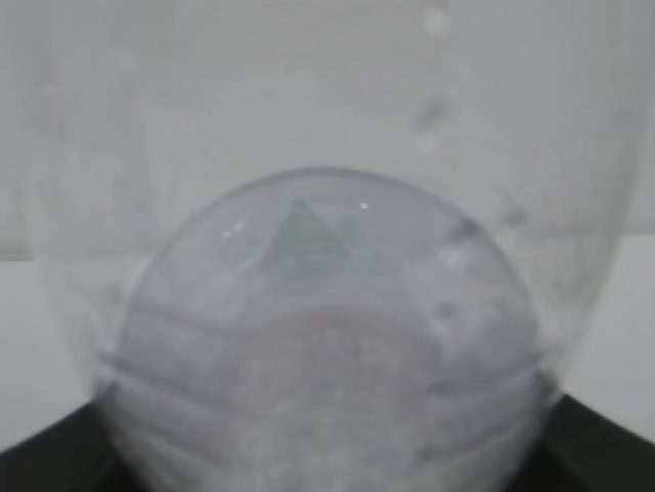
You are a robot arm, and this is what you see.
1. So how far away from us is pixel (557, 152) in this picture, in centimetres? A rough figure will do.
35 centimetres or so.
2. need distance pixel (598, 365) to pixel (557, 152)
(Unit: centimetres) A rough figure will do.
approx 15 centimetres
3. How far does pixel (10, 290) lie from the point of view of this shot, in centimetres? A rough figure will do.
That's 31 centimetres.
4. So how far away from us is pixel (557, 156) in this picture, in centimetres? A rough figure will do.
Its depth is about 35 centimetres.
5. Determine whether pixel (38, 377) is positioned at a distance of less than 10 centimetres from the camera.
no
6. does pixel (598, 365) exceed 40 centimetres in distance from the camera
no
